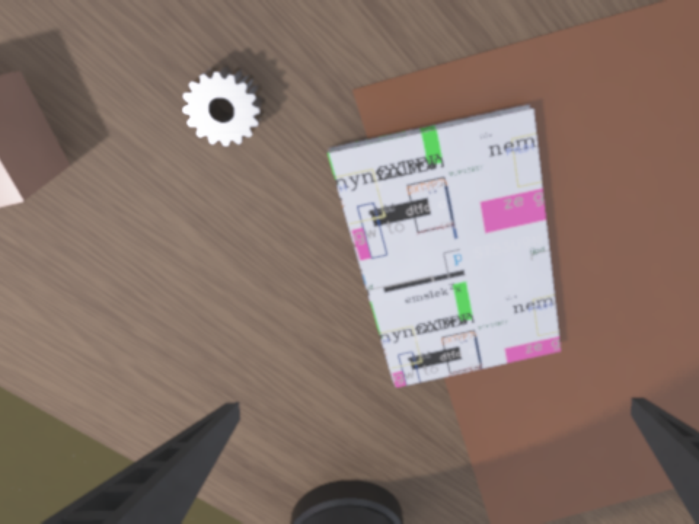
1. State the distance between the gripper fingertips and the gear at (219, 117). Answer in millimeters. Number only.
235
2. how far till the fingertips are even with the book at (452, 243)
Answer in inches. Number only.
9.0
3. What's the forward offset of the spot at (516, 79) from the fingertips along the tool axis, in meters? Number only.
0.213
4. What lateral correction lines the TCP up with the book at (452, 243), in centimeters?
1.1 right
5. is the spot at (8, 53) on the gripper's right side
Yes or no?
no
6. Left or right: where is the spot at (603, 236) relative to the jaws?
right
